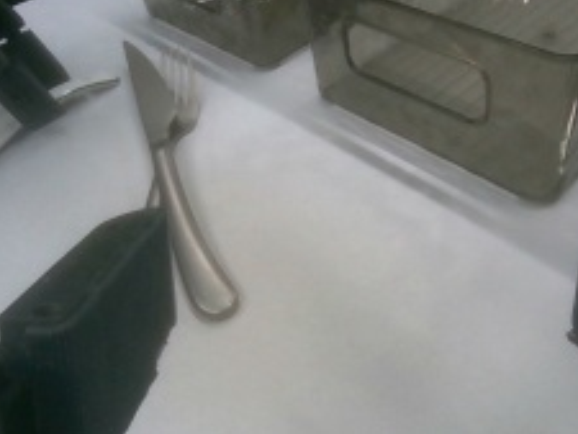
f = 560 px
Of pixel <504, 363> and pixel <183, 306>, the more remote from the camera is pixel <183, 306>.
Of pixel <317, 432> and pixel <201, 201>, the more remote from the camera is pixel <201, 201>.
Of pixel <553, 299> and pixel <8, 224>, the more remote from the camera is pixel <8, 224>.
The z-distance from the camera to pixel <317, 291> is 0.23 m.
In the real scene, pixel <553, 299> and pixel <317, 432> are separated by 0.10 m, point to point.
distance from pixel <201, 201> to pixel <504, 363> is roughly 0.16 m
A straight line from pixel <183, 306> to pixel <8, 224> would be 0.12 m long.
